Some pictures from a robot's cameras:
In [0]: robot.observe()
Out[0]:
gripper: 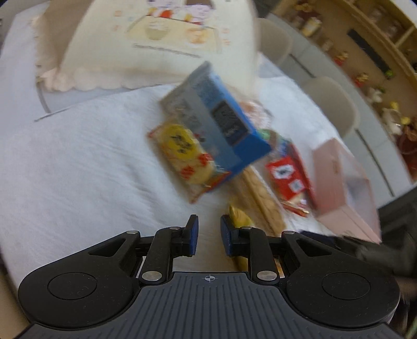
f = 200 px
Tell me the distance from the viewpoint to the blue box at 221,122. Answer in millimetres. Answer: Approximately 229 millimetres.
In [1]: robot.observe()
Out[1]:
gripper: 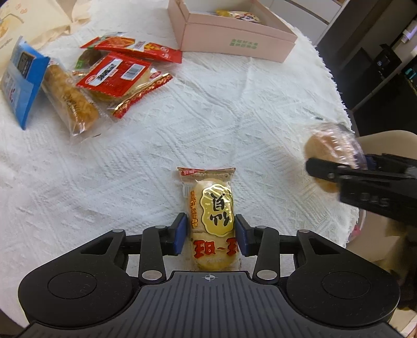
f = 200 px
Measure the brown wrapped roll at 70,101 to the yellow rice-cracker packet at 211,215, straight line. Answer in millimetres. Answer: They're about 170 millimetres apart.
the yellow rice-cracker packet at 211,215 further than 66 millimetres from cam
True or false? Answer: true
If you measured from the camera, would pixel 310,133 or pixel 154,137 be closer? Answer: That's pixel 154,137.
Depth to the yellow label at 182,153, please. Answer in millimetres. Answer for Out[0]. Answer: The yellow label at 182,153 sits about 214 millimetres away.
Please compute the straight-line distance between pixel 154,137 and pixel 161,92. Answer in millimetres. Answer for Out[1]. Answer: I get 63 millimetres.
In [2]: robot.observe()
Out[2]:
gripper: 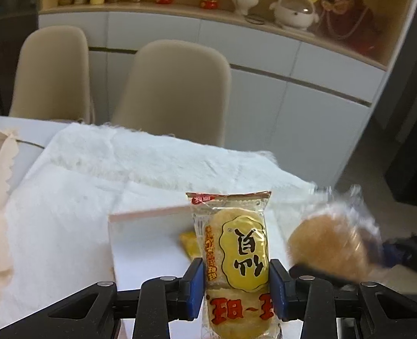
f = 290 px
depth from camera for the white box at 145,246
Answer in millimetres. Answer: Around 420 millimetres.
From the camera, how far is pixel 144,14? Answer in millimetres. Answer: Roughly 1097 millimetres from the viewpoint.
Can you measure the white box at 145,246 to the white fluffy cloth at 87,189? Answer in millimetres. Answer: About 168 millimetres, straight-line.
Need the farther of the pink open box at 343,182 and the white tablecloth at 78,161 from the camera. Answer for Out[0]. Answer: Probably the pink open box.
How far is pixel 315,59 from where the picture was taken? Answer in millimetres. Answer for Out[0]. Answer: Pixel 315,59 sits about 1050 millimetres away.
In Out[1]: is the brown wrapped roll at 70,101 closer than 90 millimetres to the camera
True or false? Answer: false
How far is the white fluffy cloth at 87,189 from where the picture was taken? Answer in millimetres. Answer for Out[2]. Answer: Maybe 495 millimetres.
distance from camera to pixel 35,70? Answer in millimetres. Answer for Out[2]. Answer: 1103 millimetres, roughly.
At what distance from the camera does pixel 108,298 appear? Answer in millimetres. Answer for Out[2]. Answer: It's about 80 millimetres away.
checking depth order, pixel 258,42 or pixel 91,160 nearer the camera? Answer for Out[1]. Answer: I'd say pixel 91,160.
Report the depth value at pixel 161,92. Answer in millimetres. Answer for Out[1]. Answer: It's 213 millimetres away.
